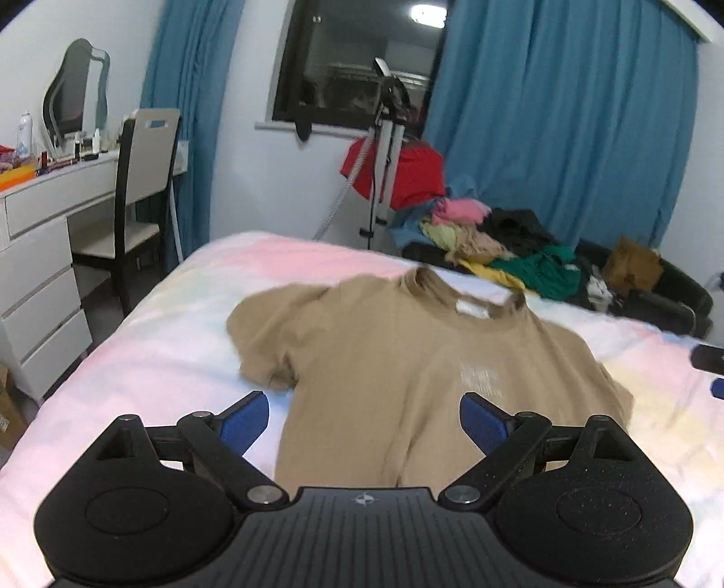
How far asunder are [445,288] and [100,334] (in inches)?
57.70

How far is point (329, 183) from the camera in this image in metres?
1.567

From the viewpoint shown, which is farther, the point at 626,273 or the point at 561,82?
the point at 626,273

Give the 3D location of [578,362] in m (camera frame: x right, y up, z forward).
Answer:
(0.310, -0.069, 0.420)

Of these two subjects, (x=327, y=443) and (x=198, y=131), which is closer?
(x=327, y=443)

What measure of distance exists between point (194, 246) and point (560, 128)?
203.7cm

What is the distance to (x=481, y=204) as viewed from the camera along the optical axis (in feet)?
4.683

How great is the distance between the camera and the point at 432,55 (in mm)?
1300

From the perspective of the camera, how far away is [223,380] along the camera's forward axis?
307mm

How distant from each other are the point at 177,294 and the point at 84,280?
140.7cm

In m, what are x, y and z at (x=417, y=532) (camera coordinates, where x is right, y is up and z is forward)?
(0.009, -0.038, 0.050)

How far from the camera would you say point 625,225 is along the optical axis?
1.478 metres

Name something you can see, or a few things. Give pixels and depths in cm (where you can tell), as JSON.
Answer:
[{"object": "white dresser", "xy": [41, 253]}, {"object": "chair", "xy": [136, 199], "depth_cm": 96.9}, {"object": "tan T-shirt", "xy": [385, 344], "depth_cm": 40.0}, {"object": "steamer stand", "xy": [385, 172]}, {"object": "pastel bed cover", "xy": [150, 362], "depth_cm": 29.8}]

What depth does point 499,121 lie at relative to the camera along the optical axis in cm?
130.1

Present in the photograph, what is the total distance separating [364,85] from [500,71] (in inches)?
26.72

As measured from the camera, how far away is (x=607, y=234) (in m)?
1.519

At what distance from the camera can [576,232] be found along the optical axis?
1.506m

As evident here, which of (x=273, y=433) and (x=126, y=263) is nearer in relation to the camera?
(x=273, y=433)
